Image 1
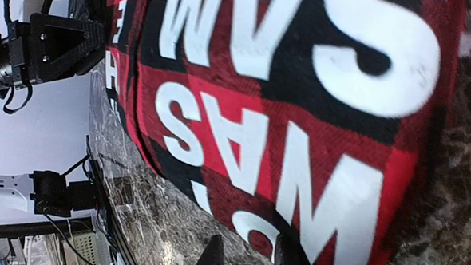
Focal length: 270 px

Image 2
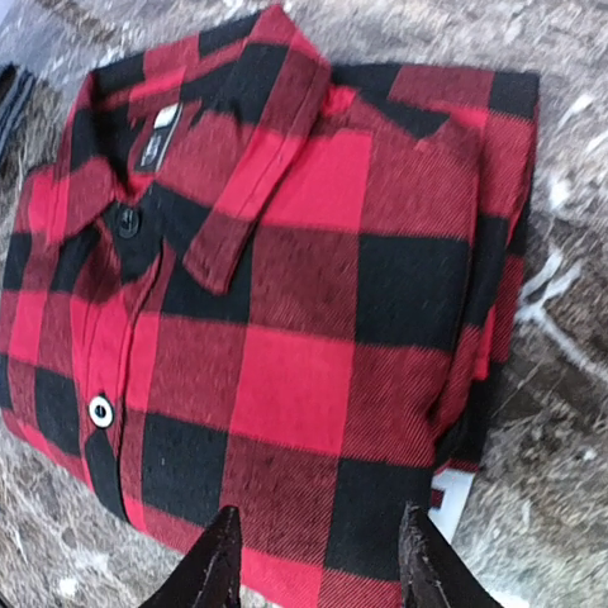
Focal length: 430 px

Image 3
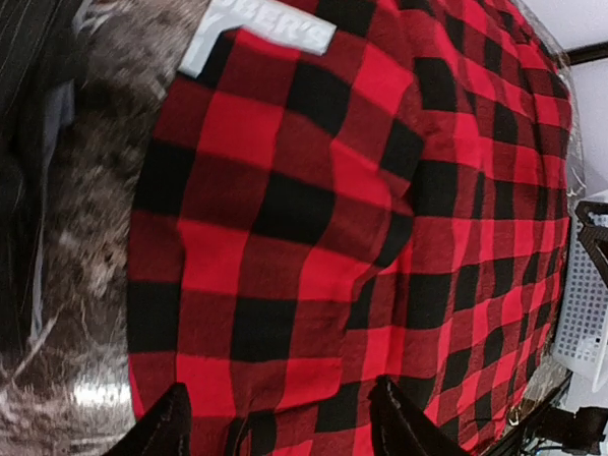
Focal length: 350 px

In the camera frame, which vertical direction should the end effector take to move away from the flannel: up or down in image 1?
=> down
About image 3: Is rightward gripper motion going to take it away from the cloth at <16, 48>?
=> yes
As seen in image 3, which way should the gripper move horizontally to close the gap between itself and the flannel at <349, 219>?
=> right
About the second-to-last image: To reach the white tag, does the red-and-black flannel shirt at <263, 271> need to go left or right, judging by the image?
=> right
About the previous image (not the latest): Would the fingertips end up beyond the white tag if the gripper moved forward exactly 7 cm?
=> yes
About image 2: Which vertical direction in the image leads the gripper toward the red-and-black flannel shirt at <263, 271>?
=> up
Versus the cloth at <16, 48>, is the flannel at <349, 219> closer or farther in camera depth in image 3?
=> farther
